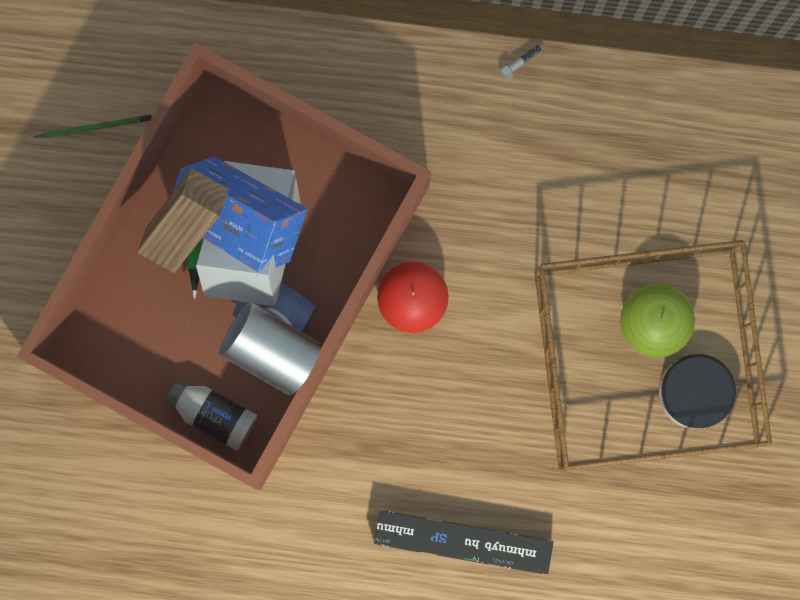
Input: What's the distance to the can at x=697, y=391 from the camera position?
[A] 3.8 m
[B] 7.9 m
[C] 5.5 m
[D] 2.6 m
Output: D
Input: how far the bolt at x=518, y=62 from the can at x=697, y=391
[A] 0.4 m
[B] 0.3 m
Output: A
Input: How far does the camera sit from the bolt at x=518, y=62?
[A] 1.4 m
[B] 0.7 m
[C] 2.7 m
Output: C
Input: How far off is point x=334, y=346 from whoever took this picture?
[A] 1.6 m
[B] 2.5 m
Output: B
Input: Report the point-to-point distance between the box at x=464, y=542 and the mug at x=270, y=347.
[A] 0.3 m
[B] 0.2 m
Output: A
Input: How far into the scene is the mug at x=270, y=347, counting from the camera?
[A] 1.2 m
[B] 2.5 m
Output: B
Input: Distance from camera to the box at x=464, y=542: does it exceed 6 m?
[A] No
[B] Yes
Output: A
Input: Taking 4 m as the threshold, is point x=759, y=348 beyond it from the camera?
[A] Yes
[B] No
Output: B
